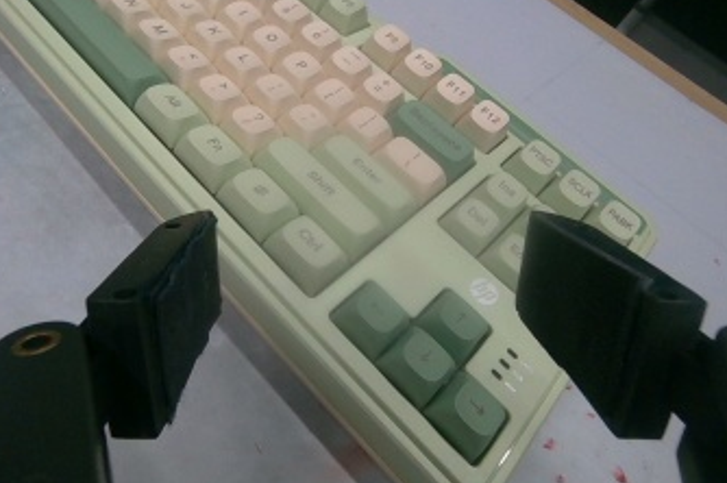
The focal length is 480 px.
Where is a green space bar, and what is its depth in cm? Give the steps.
Pixel: (114, 55)
Endpoints: (68, 39), (100, 9)
Size in pixels = sqrt((100 - 68)^2 + (39 - 9)^2) = 44 px
Physical size ≈ 1.7 cm
Depth = focal length * physical size / size in pixels = 480 * 1.7 / 44 = 18.5 cm
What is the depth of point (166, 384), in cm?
7.2
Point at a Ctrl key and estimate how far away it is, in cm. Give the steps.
Pixel: (303, 246)
Endpoints: (281, 228), (332, 279)
Size in pixels = sqrt((332 - 281)^2 + (279 - 228)^2) = 72 px
Physical size ≈ 2.2 cm
Depth = focal length * physical size / size in pixels = 480 * 2.2 / 72 = 14.7 cm
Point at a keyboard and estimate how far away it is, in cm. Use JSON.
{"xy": [266, 107], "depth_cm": 17.8}
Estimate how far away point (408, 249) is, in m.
0.162
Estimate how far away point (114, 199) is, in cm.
16.8
